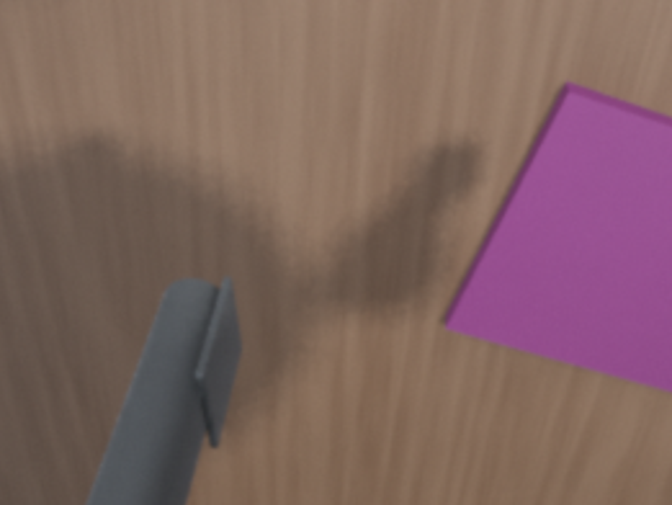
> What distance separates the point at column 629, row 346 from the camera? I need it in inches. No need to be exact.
11
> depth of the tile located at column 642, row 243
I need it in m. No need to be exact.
0.26
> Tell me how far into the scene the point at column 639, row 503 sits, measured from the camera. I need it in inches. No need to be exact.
14
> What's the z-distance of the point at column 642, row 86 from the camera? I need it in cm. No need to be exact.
23
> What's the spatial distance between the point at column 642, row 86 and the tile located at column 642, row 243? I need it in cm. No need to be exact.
5
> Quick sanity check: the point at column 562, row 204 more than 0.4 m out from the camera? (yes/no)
no
